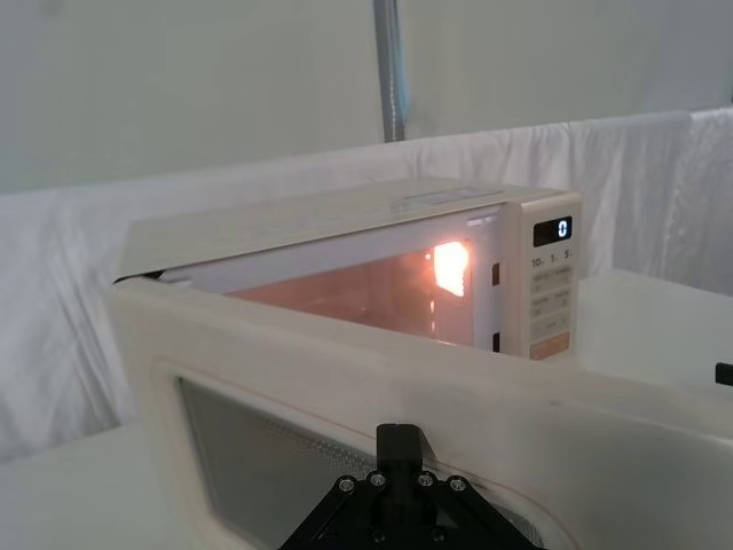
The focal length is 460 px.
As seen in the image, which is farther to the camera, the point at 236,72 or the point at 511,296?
the point at 236,72

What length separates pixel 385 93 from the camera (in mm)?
960

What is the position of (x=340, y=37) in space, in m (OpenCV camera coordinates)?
(-0.058, -0.478, 0.903)

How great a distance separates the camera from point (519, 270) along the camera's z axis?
0.444 metres

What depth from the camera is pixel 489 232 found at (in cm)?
43.0

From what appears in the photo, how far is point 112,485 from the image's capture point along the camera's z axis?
18.75 inches

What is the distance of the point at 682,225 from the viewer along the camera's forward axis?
1.122m

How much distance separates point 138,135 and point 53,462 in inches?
21.24

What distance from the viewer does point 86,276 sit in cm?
58.1

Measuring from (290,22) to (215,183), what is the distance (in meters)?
0.427

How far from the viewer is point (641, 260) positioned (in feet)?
3.524

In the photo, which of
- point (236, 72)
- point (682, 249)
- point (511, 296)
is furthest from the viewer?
point (682, 249)

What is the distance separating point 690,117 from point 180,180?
1121 millimetres

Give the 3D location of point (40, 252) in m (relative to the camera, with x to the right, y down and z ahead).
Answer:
(-0.405, -0.028, 0.553)

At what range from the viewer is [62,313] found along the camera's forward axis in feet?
1.893

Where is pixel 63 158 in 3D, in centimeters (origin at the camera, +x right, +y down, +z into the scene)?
(-51.4, -19.6, 75.4)

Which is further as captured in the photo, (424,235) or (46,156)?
(46,156)

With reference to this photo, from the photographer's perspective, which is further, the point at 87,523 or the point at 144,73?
the point at 144,73

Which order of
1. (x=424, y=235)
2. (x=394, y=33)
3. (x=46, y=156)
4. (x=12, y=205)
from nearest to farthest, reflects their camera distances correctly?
(x=424, y=235) → (x=12, y=205) → (x=46, y=156) → (x=394, y=33)

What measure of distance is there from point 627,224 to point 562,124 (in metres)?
0.296

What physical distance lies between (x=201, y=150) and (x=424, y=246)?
60.1 centimetres

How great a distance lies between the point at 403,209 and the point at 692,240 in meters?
1.056

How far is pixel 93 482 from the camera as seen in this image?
1.583ft
